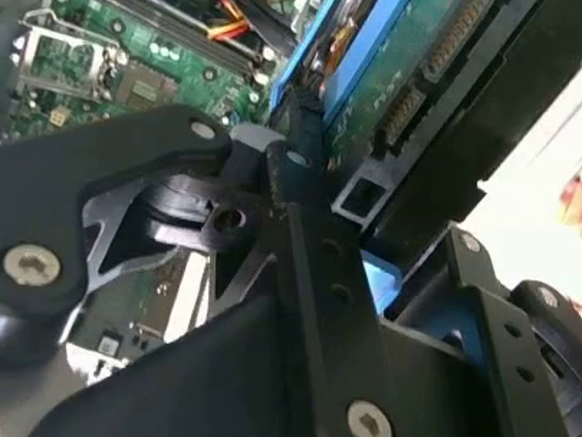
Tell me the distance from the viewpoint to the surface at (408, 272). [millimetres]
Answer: Roughly 123 millimetres.
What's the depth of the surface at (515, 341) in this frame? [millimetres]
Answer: Depth: 89 millimetres.
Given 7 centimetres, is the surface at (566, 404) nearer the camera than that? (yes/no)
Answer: No.
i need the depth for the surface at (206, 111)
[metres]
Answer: Maybe 0.456 metres.
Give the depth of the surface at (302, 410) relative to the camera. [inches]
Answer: Depth: 2.6 inches.
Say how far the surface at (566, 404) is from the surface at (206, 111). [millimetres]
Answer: About 392 millimetres apart.
